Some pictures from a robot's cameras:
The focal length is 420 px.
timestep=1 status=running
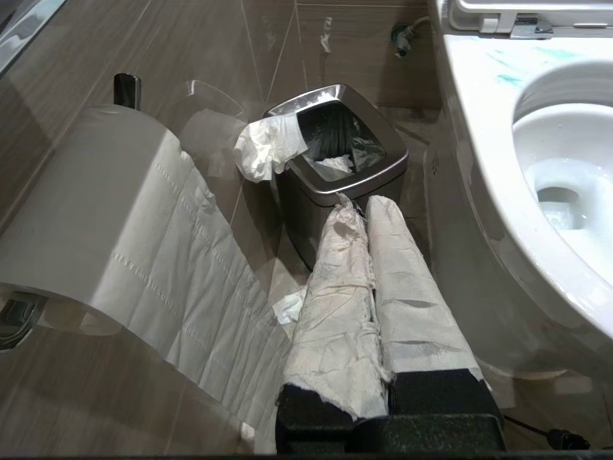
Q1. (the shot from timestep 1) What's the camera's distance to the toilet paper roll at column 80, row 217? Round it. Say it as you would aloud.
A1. Nineteen centimetres.

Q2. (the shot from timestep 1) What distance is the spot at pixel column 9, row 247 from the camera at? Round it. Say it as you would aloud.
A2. Eighteen centimetres.

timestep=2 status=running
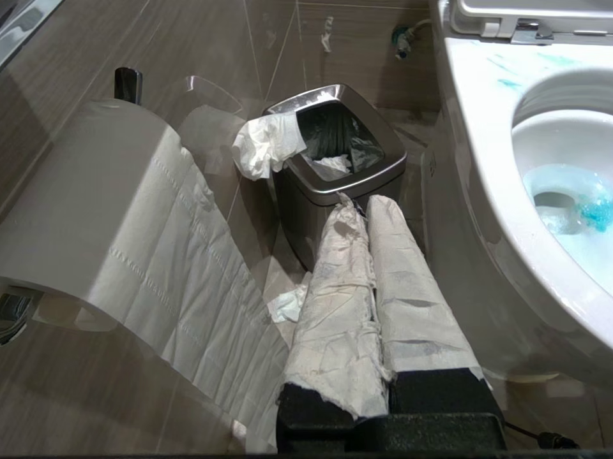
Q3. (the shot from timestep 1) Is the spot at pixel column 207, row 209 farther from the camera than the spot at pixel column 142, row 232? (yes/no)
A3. Yes.

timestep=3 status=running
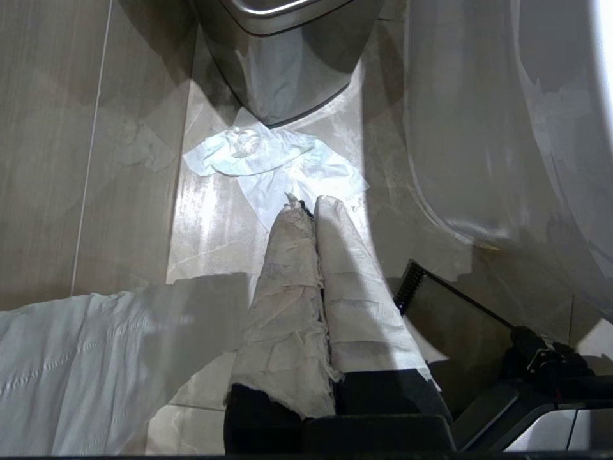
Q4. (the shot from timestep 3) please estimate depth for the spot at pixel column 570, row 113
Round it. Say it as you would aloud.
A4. Twenty-five centimetres.

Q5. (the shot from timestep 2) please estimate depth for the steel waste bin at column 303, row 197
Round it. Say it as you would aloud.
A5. Sixty-four centimetres.

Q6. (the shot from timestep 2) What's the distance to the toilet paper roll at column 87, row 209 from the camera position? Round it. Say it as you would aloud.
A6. Nineteen centimetres.

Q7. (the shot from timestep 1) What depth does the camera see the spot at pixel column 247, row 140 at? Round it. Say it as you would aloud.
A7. Sixty-three centimetres.

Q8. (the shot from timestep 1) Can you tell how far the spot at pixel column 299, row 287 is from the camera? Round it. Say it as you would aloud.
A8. Eighty-seven centimetres.

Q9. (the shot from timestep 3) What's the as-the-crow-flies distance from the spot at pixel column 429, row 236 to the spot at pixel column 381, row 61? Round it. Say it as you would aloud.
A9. Twenty-nine centimetres.

